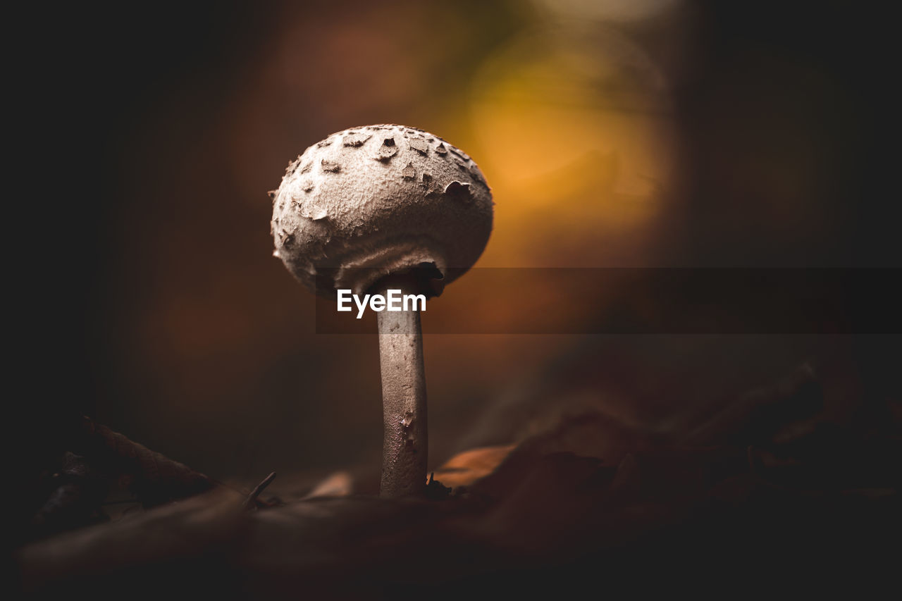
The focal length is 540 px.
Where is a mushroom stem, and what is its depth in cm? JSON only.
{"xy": [403, 401], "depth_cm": 14.6}
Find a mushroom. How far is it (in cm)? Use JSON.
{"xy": [382, 250], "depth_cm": 14.2}
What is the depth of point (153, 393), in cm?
21.2
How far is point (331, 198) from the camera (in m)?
0.135
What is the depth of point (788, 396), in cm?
14.4
